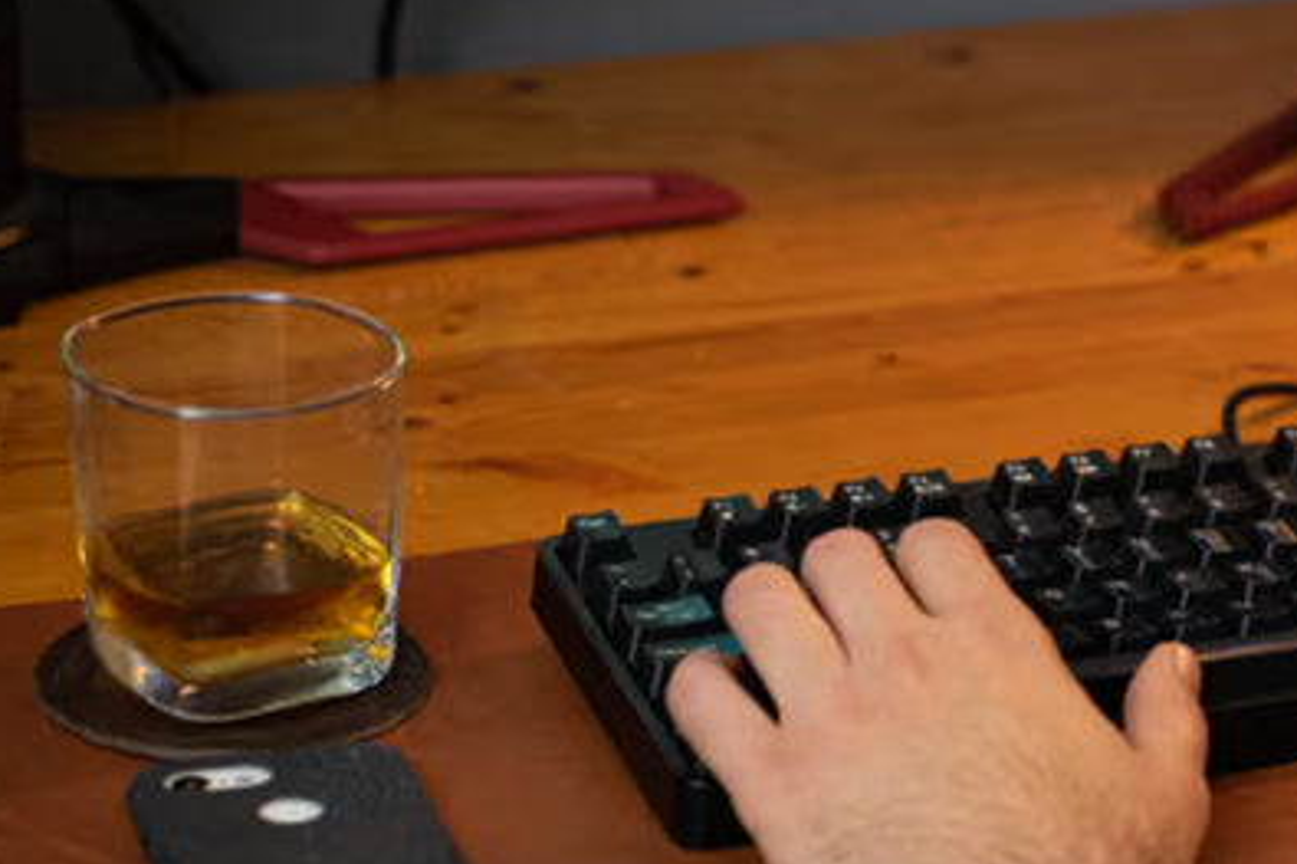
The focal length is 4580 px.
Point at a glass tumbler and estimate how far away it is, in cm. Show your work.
Position in the image: (238, 497)
Endpoints: (224, 294), (251, 714)
Span in the image = sqrt((251 - 224)^2 + (714 - 294)^2) = 421 px
True span ≈ 10.1 cm
Depth = focal length * true span / span in the image = 4580 * 10.1 / 421 = 109.9 cm
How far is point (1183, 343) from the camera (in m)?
1.326
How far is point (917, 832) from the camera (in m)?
1.037
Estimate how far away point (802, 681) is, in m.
1.072
